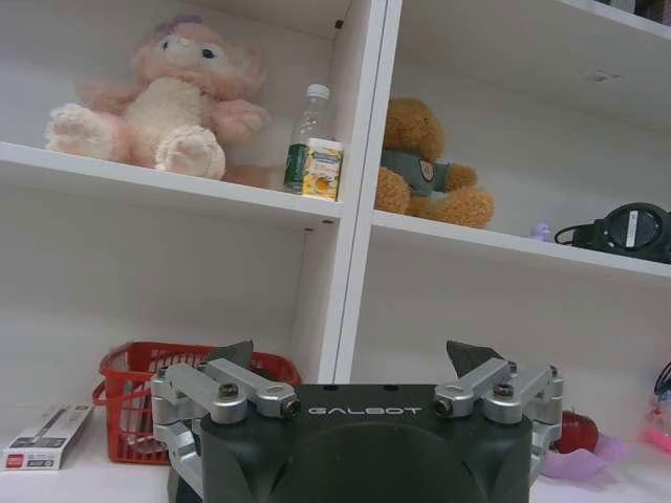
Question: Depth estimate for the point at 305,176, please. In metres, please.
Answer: Somewhere near 0.505 m.

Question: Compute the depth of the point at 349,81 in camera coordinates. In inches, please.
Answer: Depth: 21.4 in.

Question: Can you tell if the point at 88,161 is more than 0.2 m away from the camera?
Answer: Yep

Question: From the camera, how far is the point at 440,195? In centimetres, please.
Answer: It's about 68.7 cm away.

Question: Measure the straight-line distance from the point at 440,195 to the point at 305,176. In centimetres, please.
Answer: Somewhere around 28.2 cm.

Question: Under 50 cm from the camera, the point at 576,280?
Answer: Nope

